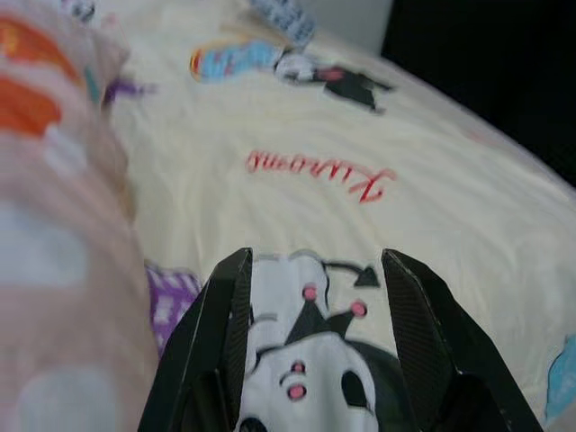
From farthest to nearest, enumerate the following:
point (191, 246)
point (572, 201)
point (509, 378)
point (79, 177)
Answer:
point (572, 201)
point (191, 246)
point (79, 177)
point (509, 378)

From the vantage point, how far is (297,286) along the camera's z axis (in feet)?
0.847

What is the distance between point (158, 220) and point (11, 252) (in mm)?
171

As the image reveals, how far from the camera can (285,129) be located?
420 millimetres

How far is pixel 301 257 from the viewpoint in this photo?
280mm

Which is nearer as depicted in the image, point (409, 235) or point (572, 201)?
point (409, 235)

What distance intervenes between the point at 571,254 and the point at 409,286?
342 millimetres

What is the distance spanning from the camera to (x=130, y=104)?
0.442 meters

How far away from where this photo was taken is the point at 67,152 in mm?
207

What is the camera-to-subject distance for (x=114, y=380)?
0.438 ft

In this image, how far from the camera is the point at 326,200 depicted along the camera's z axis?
33.7 cm

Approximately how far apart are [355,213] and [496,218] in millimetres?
135

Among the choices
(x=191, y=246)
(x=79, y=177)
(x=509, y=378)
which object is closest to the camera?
(x=509, y=378)

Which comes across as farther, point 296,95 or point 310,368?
point 296,95

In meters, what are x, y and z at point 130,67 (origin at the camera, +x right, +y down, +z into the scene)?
(-0.222, -0.202, 0.501)

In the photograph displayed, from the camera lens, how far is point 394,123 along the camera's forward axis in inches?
16.92

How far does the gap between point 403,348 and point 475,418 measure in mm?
28

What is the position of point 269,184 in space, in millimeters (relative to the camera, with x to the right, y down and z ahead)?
(-19, -26, 354)

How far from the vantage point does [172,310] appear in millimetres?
229

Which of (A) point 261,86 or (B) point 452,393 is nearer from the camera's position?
(B) point 452,393

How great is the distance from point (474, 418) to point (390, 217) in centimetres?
26.0

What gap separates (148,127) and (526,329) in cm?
42.3

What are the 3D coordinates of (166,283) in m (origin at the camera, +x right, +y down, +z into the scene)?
(-0.085, 0.050, 0.249)
